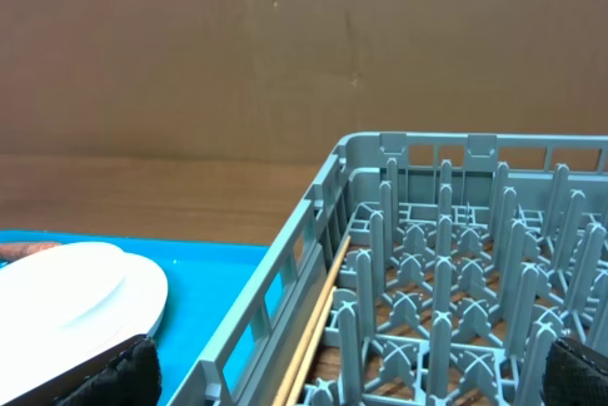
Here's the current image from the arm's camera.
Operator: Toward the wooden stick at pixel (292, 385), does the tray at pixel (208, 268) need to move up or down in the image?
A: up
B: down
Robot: B
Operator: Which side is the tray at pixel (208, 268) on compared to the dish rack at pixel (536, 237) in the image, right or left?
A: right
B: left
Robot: B
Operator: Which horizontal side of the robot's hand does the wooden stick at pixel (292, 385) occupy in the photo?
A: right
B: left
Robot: B
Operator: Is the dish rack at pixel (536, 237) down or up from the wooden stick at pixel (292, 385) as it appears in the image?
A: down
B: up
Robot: B
